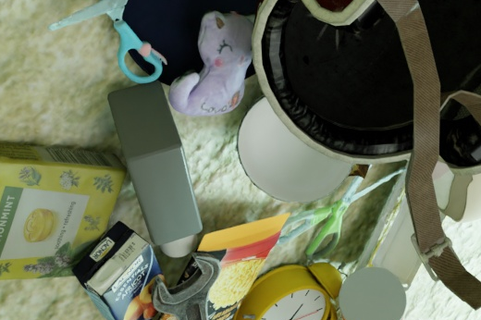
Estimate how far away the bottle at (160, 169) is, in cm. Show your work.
Opposite edges: (133, 86), (183, 256)
True size parallel to the image plane ~ 15.5 cm
Apparent size = sqrt((183 - 133)**2 + (256 - 86)**2) = 177 px
Focal length ~ 850 px
Distance from the camera = focal length * true size / apparent size = 850 * 15.5 / 177 = 74.4 cm
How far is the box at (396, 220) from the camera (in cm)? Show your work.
Opposite edges: (441, 163), (391, 273)
True size parallel to the image plane ~ 14.4 cm
Apparent size = sqrt((441 - 391)**2 + (273 - 163)**2) = 121 px
Distance from the camera = focal length * true size / apparent size = 850 * 14.4 / 121 = 101.2 cm
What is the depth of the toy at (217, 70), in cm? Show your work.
Opposite edges: (224, 13), (199, 116)
True size parallel to the image plane ~ 9.0 cm
Apparent size = sqrt((224 - 199)**2 + (116 - 13)**2) = 106 px
Distance from the camera = focal length * true size / apparent size = 850 * 9.0 / 106 = 72.2 cm
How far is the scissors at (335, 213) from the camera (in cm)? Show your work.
Opposite edges: (395, 170), (311, 262)
True size parallel to the image plane ~ 14.2 cm
Apparent size = sqrt((395 - 311)**2 + (262 - 170)**2) = 125 px
Distance from the camera = focal length * true size / apparent size = 850 * 14.2 / 125 = 96.6 cm
